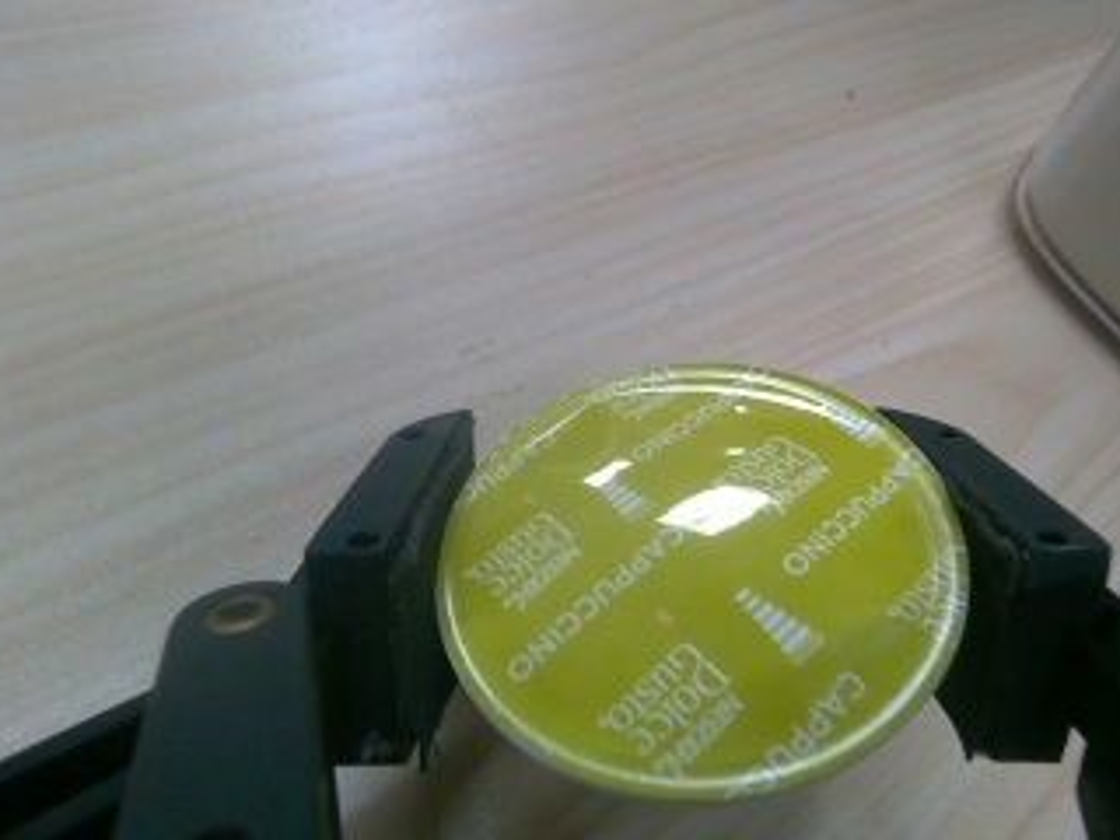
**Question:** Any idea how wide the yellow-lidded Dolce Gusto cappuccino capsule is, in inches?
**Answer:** 2.0

